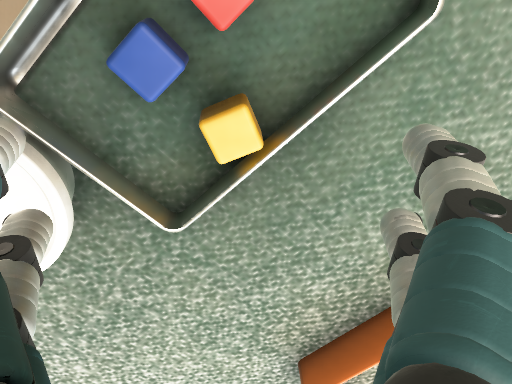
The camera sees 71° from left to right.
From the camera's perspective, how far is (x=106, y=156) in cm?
19.6

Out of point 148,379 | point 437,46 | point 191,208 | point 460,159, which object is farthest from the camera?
point 148,379

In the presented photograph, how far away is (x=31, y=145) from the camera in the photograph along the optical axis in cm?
15.9

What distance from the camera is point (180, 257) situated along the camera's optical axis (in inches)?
9.35

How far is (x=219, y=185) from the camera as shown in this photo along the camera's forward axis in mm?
203

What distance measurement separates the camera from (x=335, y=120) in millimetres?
194

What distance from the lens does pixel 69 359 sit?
285mm

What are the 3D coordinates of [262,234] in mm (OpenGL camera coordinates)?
(4, -28, -232)

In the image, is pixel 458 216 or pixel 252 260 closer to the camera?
pixel 458 216

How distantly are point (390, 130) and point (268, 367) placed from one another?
0.741ft

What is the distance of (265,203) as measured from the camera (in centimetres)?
22.0

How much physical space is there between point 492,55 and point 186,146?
0.166m

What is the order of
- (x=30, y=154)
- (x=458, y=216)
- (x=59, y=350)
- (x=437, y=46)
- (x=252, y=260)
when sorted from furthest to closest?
1. (x=59, y=350)
2. (x=252, y=260)
3. (x=437, y=46)
4. (x=30, y=154)
5. (x=458, y=216)

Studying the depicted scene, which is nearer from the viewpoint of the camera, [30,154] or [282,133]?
[30,154]

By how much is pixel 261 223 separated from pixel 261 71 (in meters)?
0.094

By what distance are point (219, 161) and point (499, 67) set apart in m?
0.154

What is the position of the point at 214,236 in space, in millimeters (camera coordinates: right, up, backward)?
(-27, -29, -230)

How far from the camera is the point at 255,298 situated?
26.3 cm

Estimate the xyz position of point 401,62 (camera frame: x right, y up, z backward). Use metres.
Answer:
(0.074, 0.066, -0.181)

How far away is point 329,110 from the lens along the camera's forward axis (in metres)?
0.191

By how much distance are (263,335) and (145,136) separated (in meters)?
0.185

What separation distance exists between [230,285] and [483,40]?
0.209 metres

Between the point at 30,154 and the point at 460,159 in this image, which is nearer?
the point at 460,159
